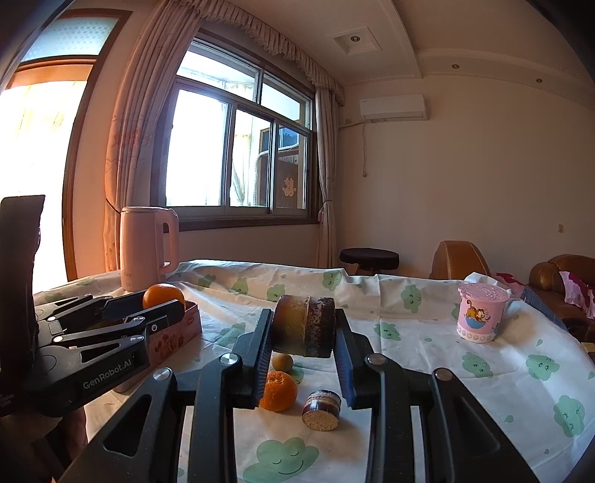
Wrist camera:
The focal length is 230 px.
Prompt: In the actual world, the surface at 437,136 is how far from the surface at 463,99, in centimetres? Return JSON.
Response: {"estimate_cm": 65.2}

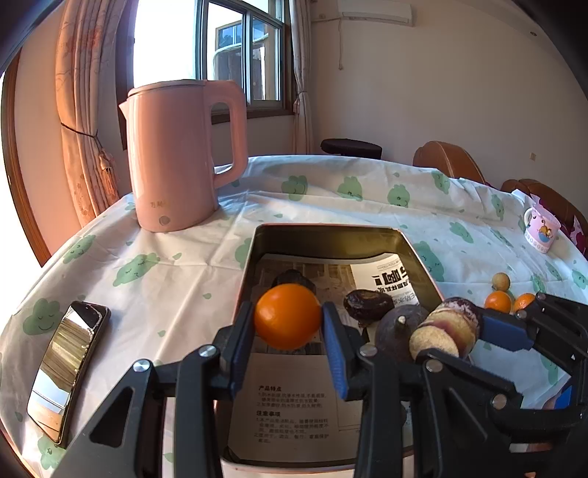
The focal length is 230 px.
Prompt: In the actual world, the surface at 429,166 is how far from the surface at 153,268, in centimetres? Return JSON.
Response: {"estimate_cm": 181.6}

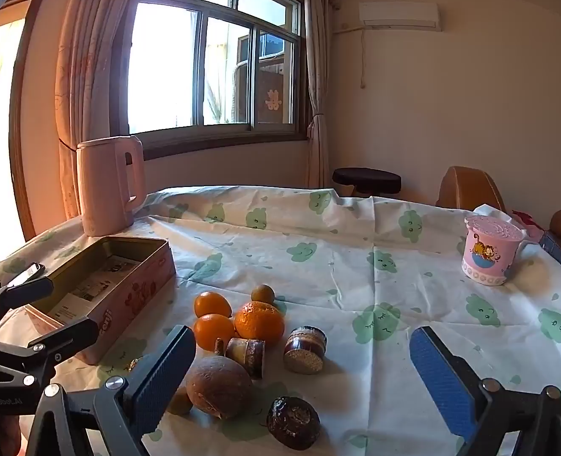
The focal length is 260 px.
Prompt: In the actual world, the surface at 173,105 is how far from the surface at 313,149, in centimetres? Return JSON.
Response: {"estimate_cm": 139.7}

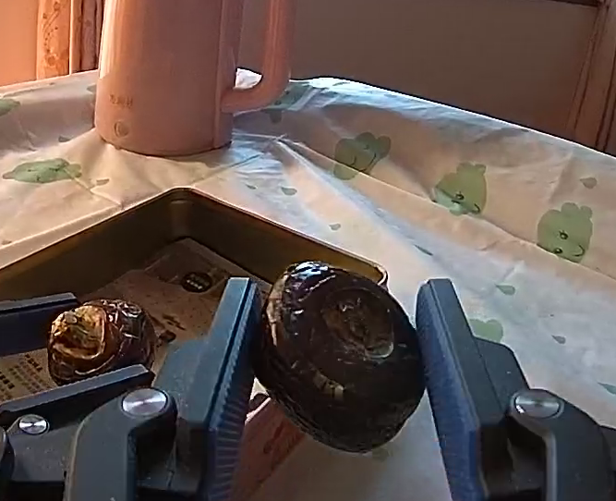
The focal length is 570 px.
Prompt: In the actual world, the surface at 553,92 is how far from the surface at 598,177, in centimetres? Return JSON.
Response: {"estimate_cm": 192.7}

